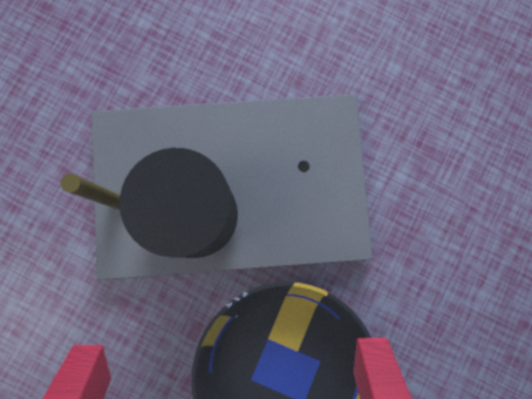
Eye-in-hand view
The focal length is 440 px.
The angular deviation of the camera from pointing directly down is 8 deg.
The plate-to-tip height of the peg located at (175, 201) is 5cm.
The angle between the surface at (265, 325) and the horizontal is 0 deg.
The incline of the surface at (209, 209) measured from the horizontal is 0 deg.
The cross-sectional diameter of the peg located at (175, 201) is 4cm.
